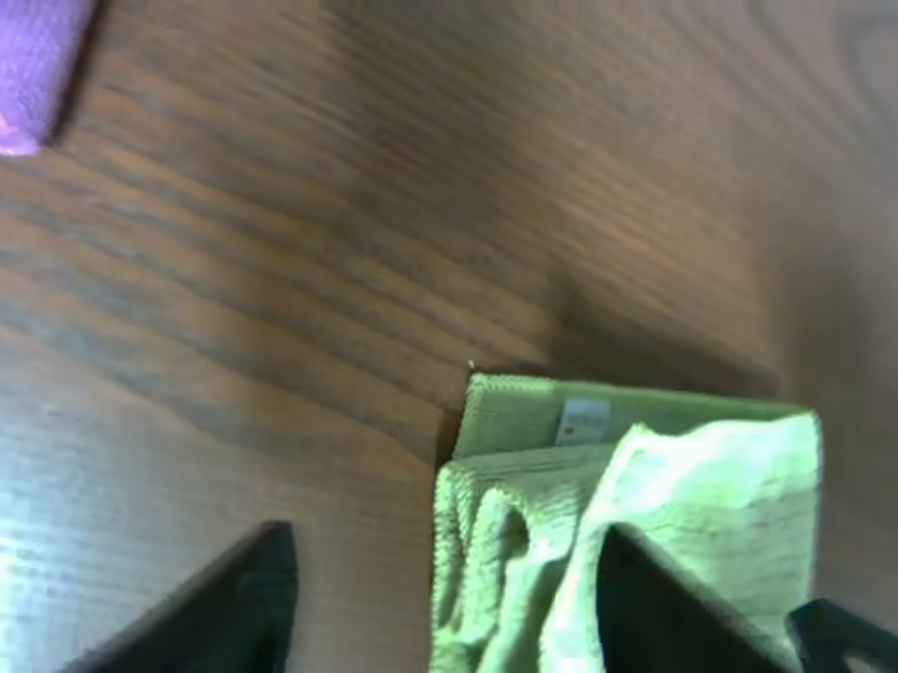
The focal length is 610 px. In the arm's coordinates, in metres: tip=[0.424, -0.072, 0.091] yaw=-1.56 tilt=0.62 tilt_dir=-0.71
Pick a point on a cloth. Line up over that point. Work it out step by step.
Cloth: at (691, 477)
Spot straight below the gripper: (296, 446)
Gap right in the picture ≈ 0.112 m
Gap up in the picture ≈ -0.009 m
Picture right, in the arm's axes = (cos(yaw), sin(yaw)) = (cos(-1.56), sin(-1.56)) = (0.011, -1.000)
Picture up, in the arm's axes = (-sin(yaw), cos(yaw)) = (1.000, 0.011)
Move = gap right × picture right + gap up × picture up = 0.112 × (0.011, -1.000) + (-0.009) × (1.000, 0.011) = (-0.008, -0.112) m
Target = tip + move = (0.424, -0.072) + (-0.008, -0.112) = (0.416, -0.184) m
Length of the move = √((-0.008)² + (-0.112)²) = 0.112 m
Lined up before moving (within 0.02 m)? 0.112 ≥ 0.02, so no
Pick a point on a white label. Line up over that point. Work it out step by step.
White label: at (588, 412)
Spot straight below the gripper: (296, 446)
Gap right in the picture ≈ 0.107 m
Gap up in the picture ≈ 0.007 m
Picture right, in the arm's axes = (cos(yaw), sin(yaw)) = (cos(-1.56), sin(-1.56)) = (0.011, -1.000)
Picture up, in the arm's axes = (-sin(yaw), cos(yaw)) = (1.000, 0.011)
Move = gap right × picture right + gap up × picture up = 0.107 × (0.011, -1.000) + 0.007 × (1.000, 0.011) = (0.008, -0.107) m
Target = tip + move = (0.424, -0.072) + (0.008, -0.107) = (0.432, -0.179) m
Length of the move = √(0.008² + (-0.107)²) = 0.107 m
Lined up before moving (within 0.02 m)? 0.107 ≥ 0.02, so no
